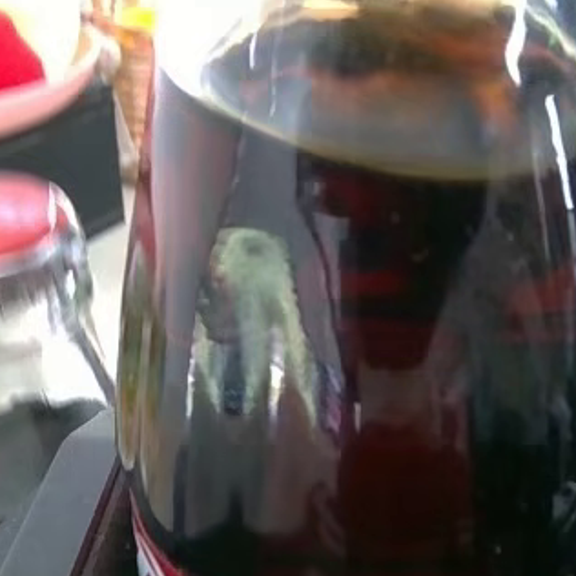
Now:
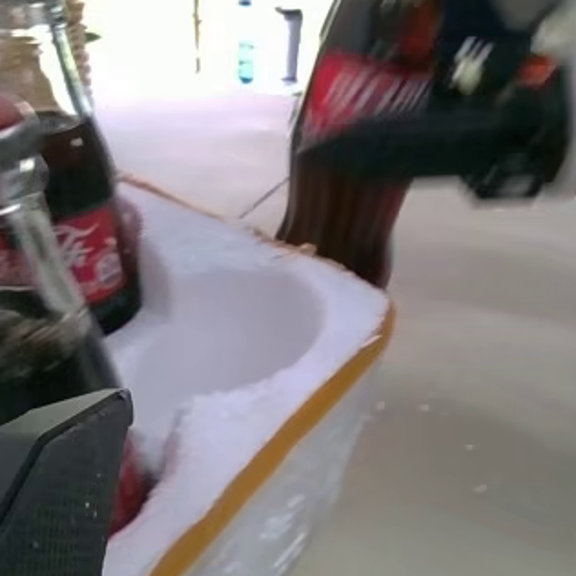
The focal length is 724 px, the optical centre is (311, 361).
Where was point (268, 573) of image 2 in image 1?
out of view
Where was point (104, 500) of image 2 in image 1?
on the gripper
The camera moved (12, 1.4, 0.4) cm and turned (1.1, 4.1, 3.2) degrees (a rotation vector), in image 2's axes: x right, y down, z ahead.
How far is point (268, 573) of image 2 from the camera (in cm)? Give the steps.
In image 1: out of view, so can't triangulate
Depth ≈ 23.9 cm
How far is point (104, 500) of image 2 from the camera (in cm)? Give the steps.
In image 1: it moves with the camera, so can't triangulate
Depth ≈ 9.2 cm
